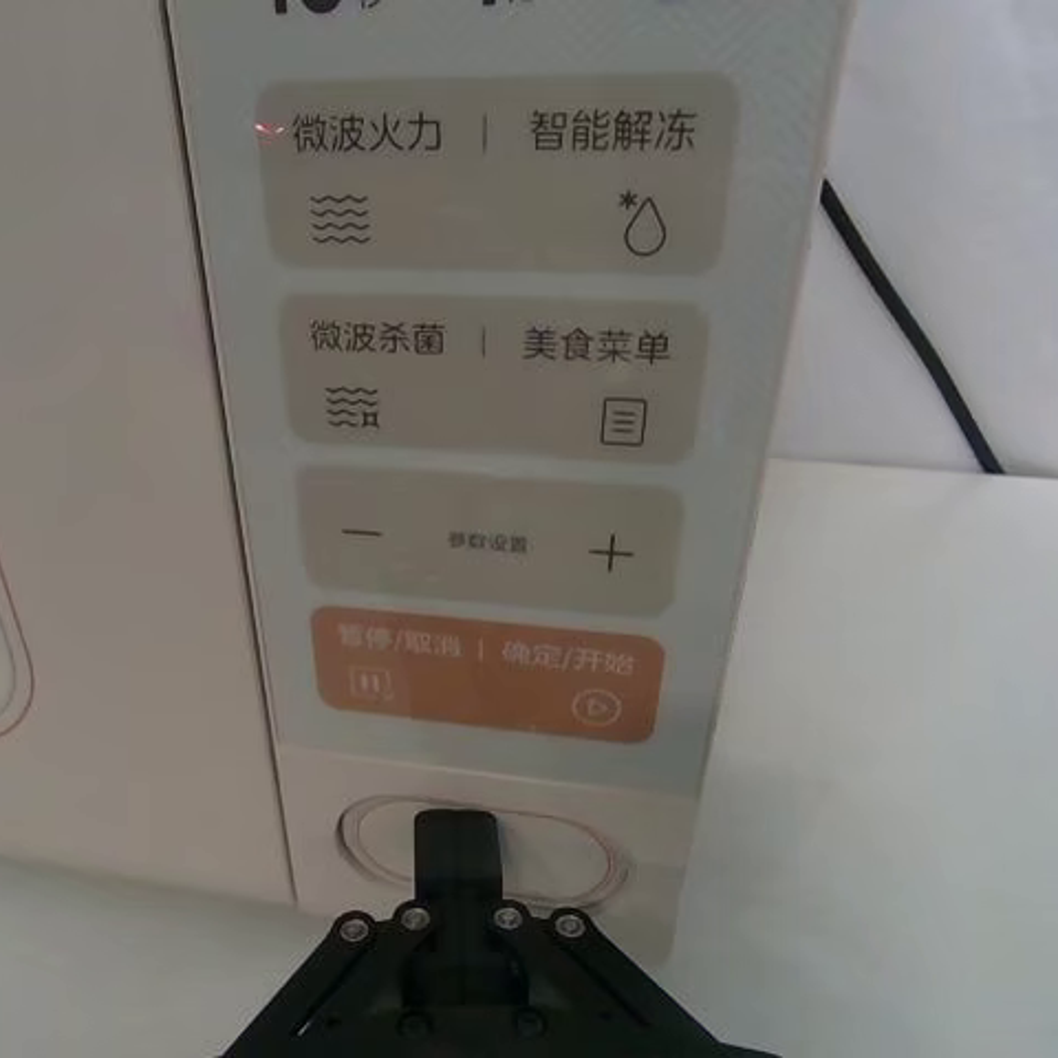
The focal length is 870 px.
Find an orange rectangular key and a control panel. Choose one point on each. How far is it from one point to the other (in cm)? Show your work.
Orange rectangular key: pixel (483, 673), depth ≈ 15.0 cm
Control panel: pixel (503, 419), depth ≈ 12.6 cm
Difference across the image ≈ 4.1 cm
Depth difference = 15.0 − 12.6 = 2.4 cm
Total distance = √(difference across the image² + depth difference²) = √(4.1² + 2.4²) = 4.8 cm
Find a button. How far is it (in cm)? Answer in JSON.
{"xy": [554, 858], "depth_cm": 17.1}
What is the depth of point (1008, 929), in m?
0.207
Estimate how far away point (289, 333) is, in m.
0.126
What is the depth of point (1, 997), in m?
0.198
